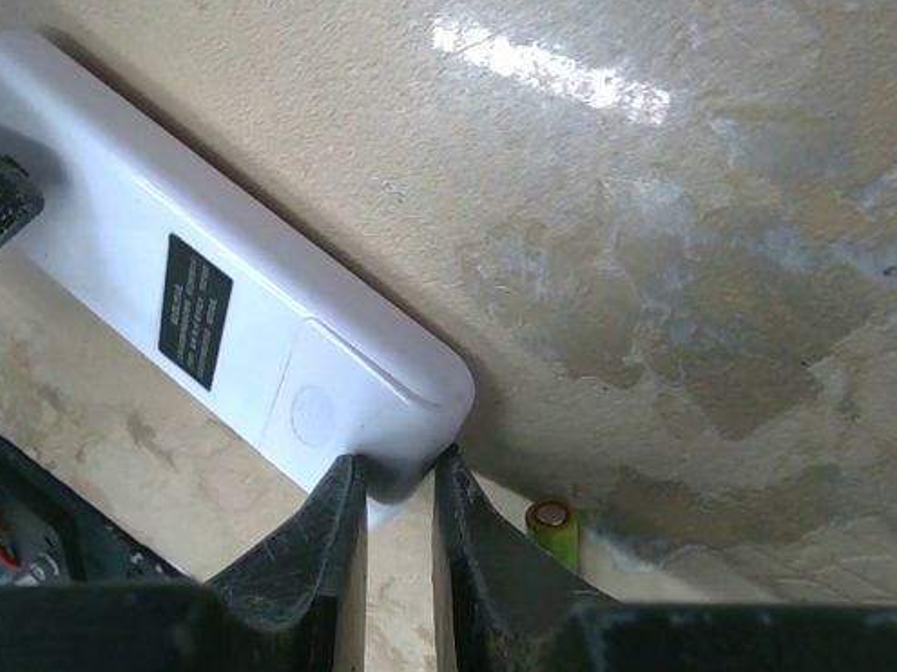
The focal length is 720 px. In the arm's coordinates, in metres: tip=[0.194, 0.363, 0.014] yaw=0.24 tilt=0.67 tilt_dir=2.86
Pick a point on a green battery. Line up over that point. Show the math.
Green battery: pixel (551, 522)
Where the gripper would land: (400, 466)
Error right in the image ≈ 0.032 m
Error up in the image ≈ -0.003 m
Image right, in the arm's axes = (cos(yaw), sin(yaw)) = (cos(0.24), sin(0.24)) = (0.971, 0.238)
Image up, in the arm's axes = (-sin(yaw), cos(yaw)) = (-0.238, 0.971)
Move = error right × image right + error up × image up = 0.032 × (0.971, 0.238) + (-0.003) × (-0.238, 0.971) = (0.032, 0.005) m
New position = tip + move = (0.194, 0.363) + (0.032, 0.005) = (0.226, 0.368) m
Distance to move = √(0.032² + 0.005²) = 0.032 m
Already lined up (within 0.02 m)? 0.032 ≥ 0.02, so no
